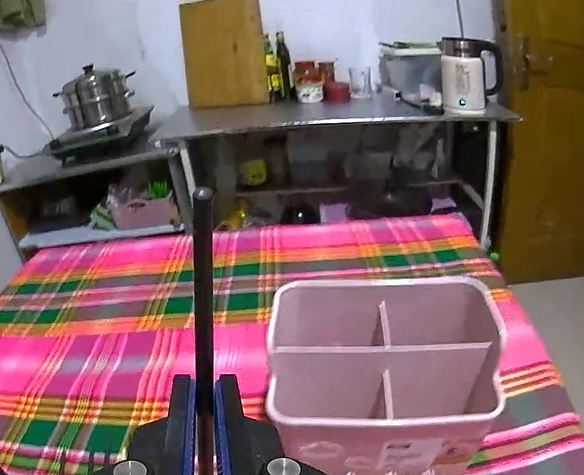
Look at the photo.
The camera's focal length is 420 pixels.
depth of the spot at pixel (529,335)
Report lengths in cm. Approximately 40.4 cm.
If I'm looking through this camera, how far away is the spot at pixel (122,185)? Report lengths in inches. Approximately 53.3 in.
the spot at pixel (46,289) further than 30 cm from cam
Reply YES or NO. YES.
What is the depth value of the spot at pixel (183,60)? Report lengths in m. Approximately 1.522 m.
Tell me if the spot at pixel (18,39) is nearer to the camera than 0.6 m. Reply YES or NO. NO.
